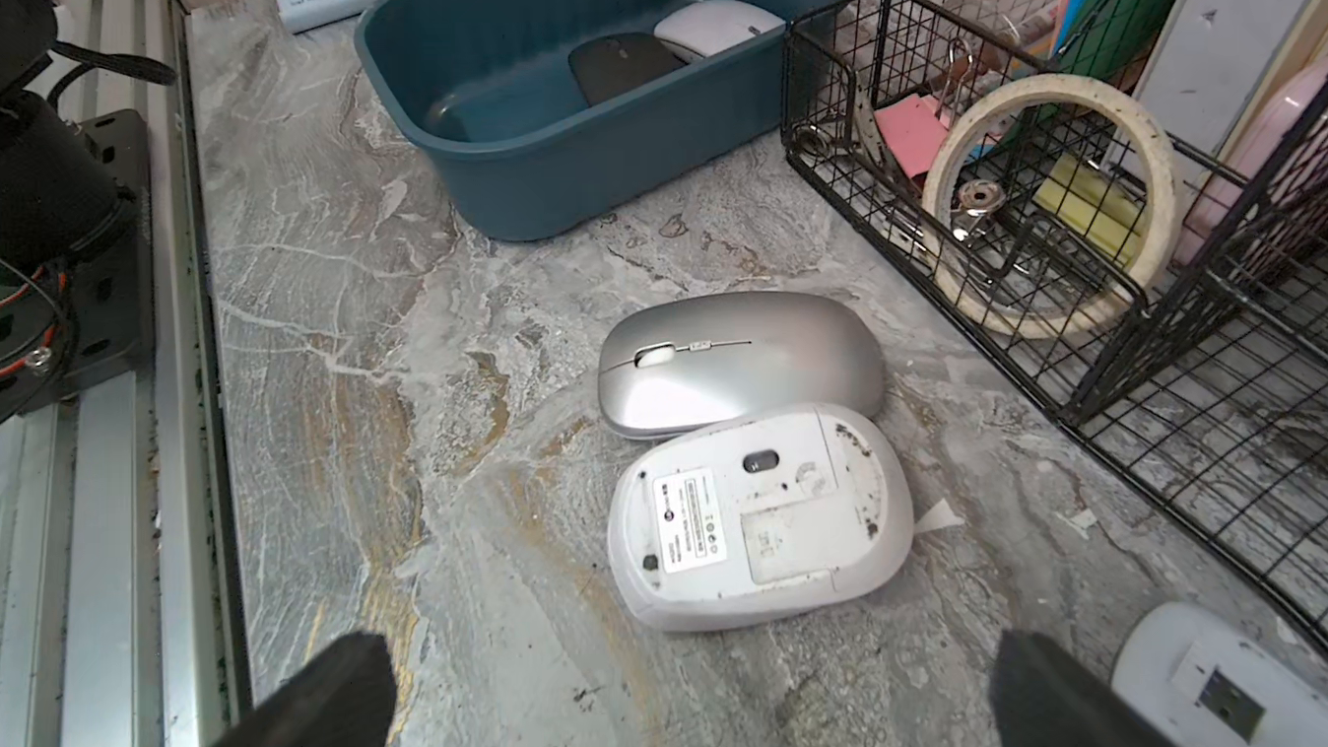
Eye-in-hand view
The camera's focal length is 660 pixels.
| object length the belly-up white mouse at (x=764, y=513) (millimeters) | 96 |
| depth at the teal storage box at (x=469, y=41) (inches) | 15.1 |
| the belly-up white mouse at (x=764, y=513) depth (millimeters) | 209 |
